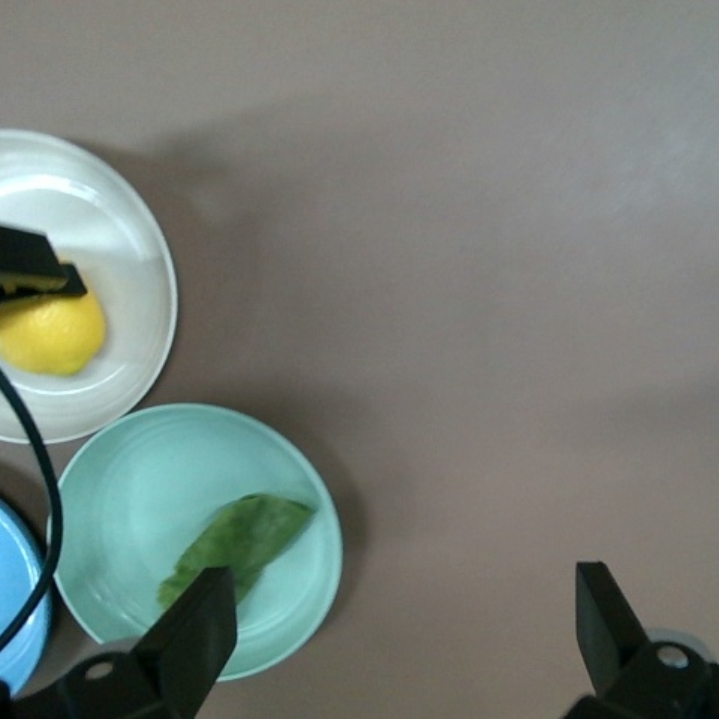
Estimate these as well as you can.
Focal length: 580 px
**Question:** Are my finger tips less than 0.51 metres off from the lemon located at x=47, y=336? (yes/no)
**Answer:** Yes.

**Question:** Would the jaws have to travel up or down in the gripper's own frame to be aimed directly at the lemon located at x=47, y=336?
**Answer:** Up.

